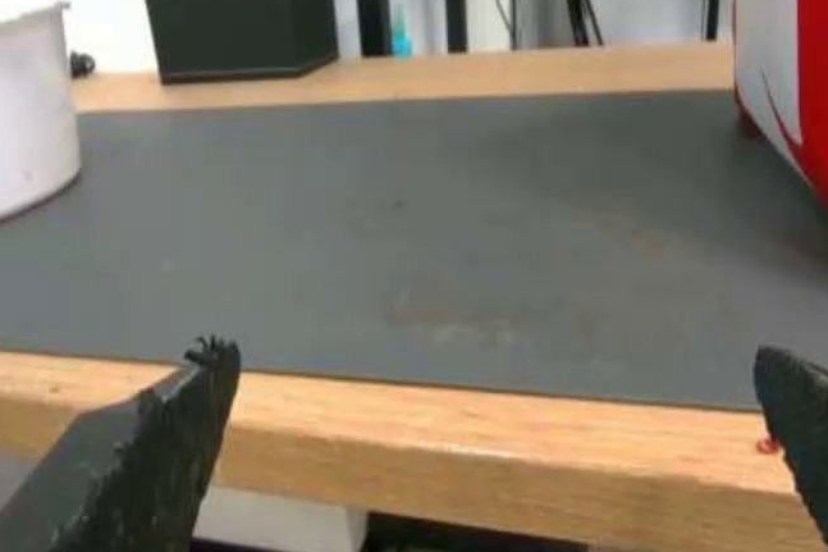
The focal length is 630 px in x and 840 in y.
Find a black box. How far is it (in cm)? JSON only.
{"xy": [262, 21], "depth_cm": 73.9}
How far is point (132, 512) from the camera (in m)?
0.090
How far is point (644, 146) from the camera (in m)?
0.434
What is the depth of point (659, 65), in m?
0.637
